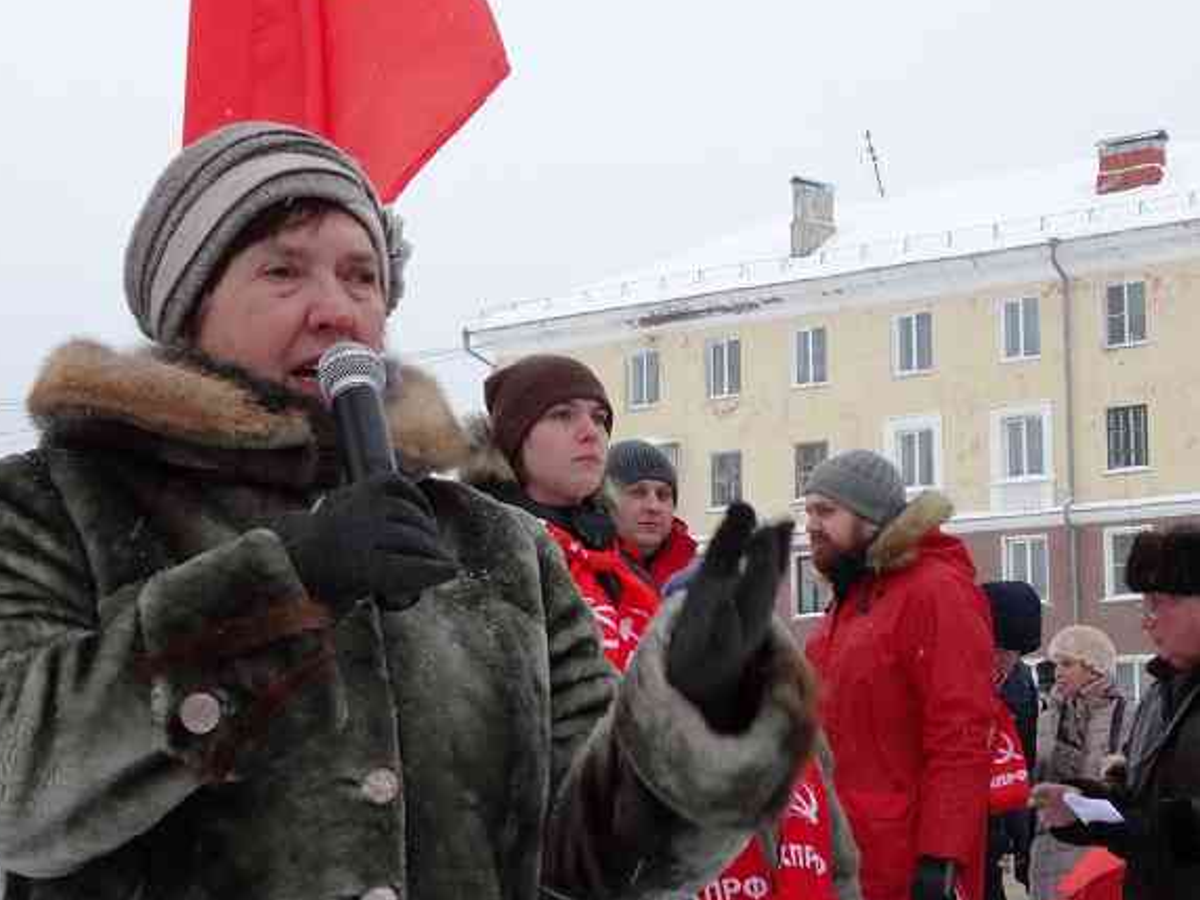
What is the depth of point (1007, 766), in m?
5.848
